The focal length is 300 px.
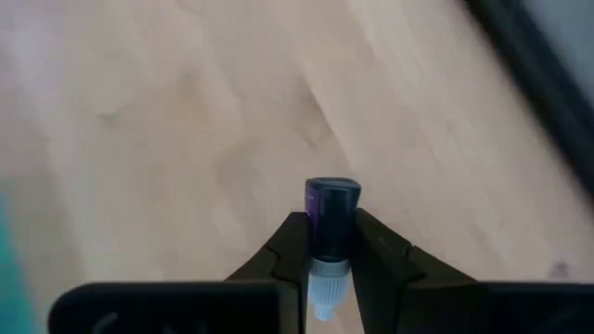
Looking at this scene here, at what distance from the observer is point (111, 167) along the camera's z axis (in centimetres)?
19.6

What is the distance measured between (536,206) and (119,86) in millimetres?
267

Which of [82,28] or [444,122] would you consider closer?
[444,122]

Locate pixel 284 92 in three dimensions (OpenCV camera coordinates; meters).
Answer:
(-0.009, -0.047, 0.188)

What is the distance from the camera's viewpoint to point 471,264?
0.164 metres

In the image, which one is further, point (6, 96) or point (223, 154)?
point (6, 96)

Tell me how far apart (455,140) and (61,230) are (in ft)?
0.835

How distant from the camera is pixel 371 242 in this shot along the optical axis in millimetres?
76

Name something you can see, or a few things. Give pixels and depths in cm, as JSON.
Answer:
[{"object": "small purple food coloring bottle", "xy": [330, 215], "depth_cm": 9.2}, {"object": "white cap", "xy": [321, 289], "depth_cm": 9.5}]

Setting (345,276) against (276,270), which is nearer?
(276,270)

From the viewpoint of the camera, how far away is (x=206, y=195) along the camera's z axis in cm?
18.6

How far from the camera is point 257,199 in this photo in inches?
7.19

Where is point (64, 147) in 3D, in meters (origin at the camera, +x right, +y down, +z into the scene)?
(-0.159, -0.014, 0.201)

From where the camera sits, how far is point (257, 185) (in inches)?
7.22

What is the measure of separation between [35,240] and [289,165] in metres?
0.176

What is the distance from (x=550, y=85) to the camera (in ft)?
0.545

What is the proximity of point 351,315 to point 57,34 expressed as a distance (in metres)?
0.271

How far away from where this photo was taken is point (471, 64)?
17.8 cm
